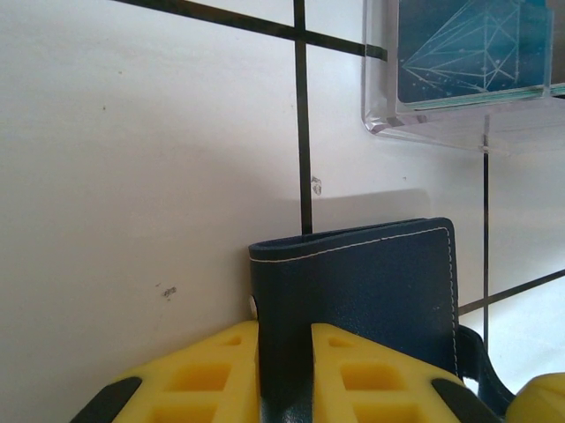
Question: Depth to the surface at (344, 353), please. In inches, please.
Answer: 2.9

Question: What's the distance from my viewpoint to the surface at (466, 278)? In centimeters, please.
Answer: 15.1

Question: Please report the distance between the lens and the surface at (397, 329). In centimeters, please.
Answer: 10.6

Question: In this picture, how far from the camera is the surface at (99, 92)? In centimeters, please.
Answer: 7.5

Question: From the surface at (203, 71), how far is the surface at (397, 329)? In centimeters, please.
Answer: 9.2

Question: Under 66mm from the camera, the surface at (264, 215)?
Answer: no

